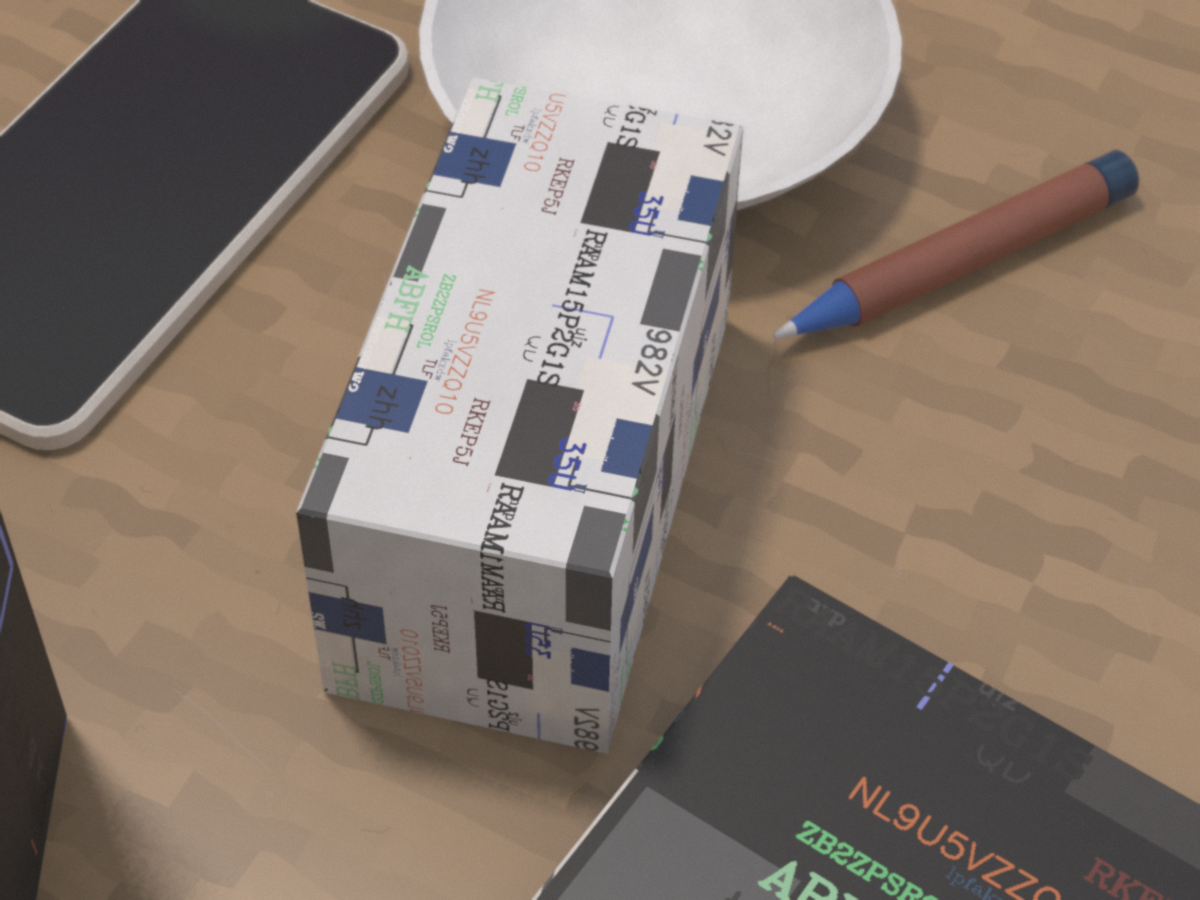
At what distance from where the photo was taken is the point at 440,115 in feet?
2.020

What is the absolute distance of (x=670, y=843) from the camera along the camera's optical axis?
0.467m

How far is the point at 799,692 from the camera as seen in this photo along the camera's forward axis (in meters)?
0.489

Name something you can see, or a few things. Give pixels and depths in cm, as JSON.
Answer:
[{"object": "bowl", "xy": [689, 66], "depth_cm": 62.3}]

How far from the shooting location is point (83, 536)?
0.531 m

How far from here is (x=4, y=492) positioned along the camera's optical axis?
1.766 feet

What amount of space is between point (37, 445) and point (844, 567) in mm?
190

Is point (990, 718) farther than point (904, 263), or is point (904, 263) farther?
point (904, 263)

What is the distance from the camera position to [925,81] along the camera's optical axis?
2.054ft

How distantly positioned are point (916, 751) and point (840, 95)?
19.6 centimetres

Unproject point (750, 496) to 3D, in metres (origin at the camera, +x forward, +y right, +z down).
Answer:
(0.540, 0.035, 0.011)

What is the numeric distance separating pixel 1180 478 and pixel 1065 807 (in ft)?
0.348

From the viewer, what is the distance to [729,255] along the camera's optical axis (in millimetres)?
546

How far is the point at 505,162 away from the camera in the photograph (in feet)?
1.676

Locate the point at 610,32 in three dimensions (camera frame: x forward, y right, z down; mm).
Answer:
(630, 3, -113)

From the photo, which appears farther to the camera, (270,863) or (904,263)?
(904,263)

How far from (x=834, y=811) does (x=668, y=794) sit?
3.4 cm

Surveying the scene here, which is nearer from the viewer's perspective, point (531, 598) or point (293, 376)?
point (531, 598)
